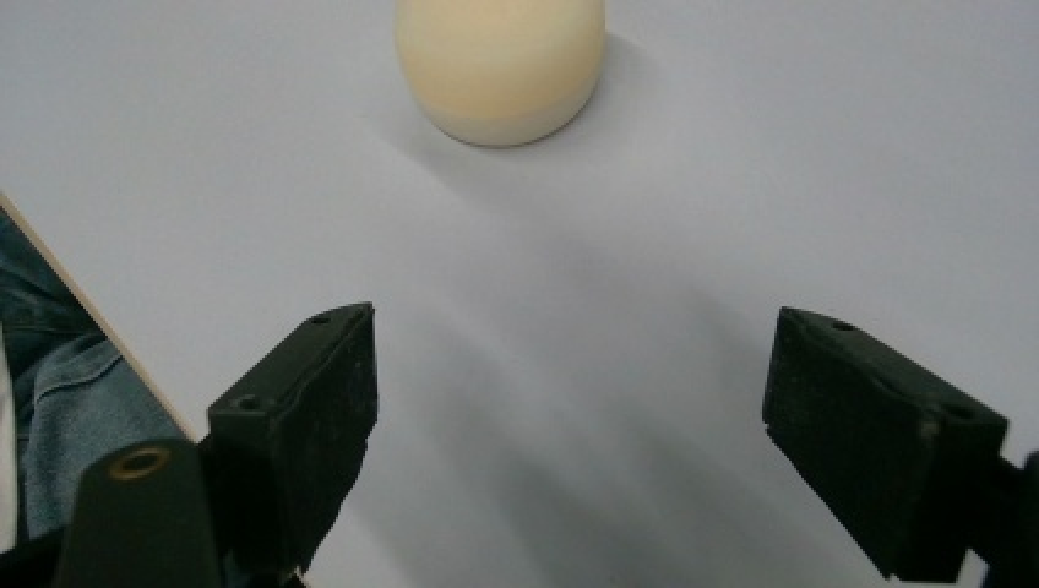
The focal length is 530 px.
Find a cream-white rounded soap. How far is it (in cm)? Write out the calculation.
Pixel: (498, 55)
Edges: (405, 73), (596, 73)
Span in the image = 596 - 405 = 191 px
True span: about 5.8 cm
Depth = focal length * true span / span in the image = 530 * 5.8 / 191 = 16.1 cm
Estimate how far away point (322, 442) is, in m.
0.071
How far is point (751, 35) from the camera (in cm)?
18.3
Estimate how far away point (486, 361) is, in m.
0.141
